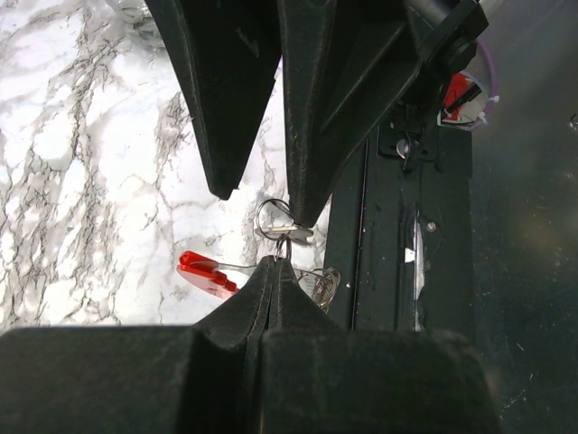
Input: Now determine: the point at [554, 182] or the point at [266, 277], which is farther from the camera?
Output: the point at [554, 182]
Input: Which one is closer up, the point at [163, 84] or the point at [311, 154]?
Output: The point at [311, 154] is nearer the lens.
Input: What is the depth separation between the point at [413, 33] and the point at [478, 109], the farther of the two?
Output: Something like 32.6 centimetres.
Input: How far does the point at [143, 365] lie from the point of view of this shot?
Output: Looks like 3.2 centimetres.
